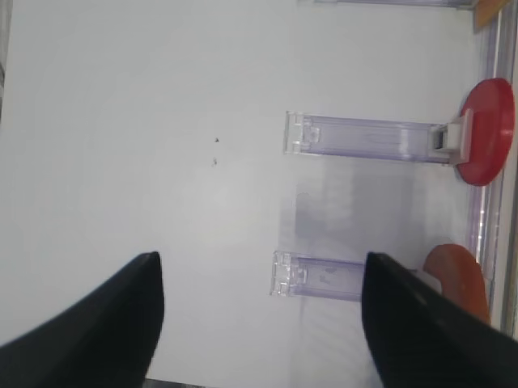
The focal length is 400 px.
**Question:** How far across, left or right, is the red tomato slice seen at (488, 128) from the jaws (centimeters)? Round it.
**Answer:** Best guess: 16 cm right.

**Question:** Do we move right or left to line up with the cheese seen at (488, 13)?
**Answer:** Pretty sure it's right.

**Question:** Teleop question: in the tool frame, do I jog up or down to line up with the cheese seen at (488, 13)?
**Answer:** You'd move up.

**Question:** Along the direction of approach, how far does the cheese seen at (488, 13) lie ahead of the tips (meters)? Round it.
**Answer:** 0.24 m.

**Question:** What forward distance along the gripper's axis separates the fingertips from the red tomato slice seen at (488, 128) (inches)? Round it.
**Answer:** It's 7 in.

